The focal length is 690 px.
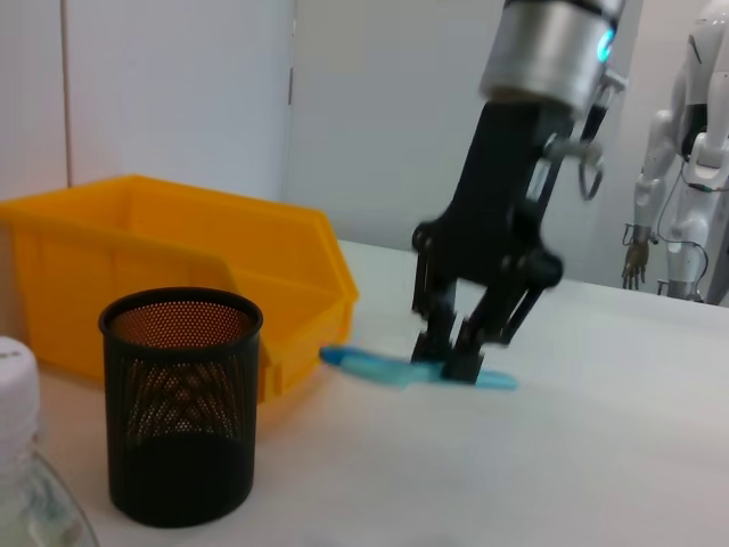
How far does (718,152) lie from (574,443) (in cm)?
137.9

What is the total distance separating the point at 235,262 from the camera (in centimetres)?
55.5

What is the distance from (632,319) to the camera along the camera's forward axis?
2.287 ft

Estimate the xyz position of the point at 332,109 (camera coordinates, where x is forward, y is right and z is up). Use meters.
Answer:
(0.854, -0.030, 0.205)

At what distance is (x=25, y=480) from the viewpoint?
154mm

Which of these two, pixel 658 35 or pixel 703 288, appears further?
pixel 658 35

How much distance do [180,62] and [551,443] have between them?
0.45 meters

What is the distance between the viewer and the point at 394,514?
38.6 centimetres

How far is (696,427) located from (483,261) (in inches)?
10.83

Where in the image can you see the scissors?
(387,366)

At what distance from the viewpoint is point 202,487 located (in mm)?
359

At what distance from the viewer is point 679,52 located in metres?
2.01

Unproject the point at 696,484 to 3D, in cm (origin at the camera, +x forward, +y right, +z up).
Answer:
(43.9, 21.3, -13.1)

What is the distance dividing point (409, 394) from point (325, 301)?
9.5cm

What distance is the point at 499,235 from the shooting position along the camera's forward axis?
33.4cm

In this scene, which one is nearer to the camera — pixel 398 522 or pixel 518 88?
pixel 518 88

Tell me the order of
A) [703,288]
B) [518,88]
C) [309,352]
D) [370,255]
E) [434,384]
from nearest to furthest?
1. [518,88]
2. [309,352]
3. [434,384]
4. [370,255]
5. [703,288]

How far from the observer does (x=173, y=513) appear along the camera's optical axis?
0.36 m
